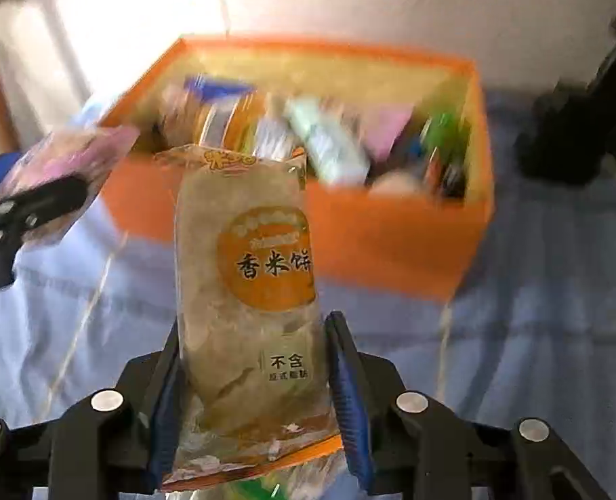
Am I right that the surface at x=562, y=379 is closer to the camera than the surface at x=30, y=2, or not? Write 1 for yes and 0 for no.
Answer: 1
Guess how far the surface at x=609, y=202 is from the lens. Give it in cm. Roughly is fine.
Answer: 39
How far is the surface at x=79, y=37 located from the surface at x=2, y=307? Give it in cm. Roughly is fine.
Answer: 42
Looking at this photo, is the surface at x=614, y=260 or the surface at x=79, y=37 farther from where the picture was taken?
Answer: surface at x=79, y=37
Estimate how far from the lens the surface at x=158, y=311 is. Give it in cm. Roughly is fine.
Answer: 35
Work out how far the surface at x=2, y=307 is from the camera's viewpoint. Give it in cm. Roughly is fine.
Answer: 35
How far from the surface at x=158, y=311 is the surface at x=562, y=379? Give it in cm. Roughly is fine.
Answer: 35
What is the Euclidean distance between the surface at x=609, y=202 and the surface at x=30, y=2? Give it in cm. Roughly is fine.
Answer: 86
